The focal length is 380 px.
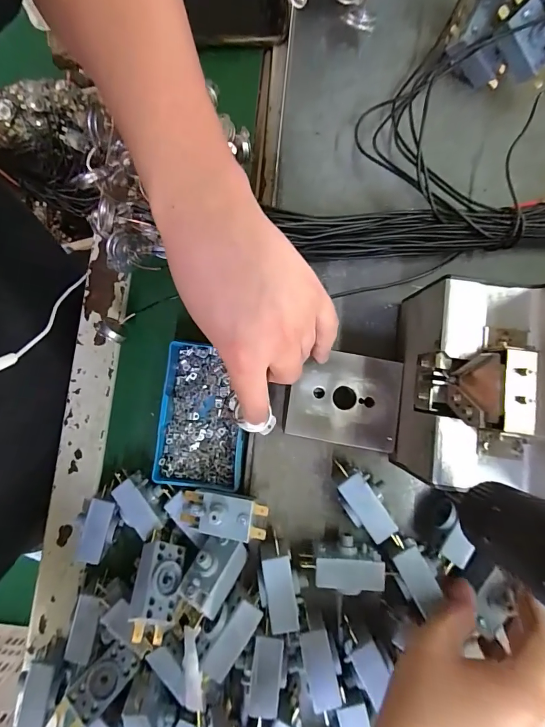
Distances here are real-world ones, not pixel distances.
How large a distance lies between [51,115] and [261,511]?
2.432 feet

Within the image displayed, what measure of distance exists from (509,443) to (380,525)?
0.338 ft

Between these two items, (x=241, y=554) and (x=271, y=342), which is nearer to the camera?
(x=271, y=342)

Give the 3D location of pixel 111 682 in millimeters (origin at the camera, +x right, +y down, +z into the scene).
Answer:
(-120, 232, 302)

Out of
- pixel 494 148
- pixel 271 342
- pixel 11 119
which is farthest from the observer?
pixel 11 119

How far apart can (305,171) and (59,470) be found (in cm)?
33.7

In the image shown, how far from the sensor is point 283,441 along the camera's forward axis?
12.13 inches

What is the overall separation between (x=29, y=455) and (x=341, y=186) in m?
0.350

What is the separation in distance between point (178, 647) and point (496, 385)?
290mm

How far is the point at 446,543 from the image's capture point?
0.928 ft

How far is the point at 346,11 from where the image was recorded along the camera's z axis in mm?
300

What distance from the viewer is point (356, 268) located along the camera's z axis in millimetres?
313

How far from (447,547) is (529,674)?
0.073 m

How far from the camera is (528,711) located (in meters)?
0.209

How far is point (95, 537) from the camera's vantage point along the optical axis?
0.311 m

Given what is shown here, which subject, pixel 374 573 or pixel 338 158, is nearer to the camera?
pixel 374 573

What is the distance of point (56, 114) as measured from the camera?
0.618 meters

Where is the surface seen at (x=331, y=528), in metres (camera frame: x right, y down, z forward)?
(0.044, 0.122, 0.306)

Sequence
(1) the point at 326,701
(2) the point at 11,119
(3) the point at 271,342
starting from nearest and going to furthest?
(3) the point at 271,342, (1) the point at 326,701, (2) the point at 11,119

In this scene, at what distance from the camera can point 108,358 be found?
0.331m

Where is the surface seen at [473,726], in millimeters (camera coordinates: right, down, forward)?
(94, 169, 202)

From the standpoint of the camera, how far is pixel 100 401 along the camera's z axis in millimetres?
332
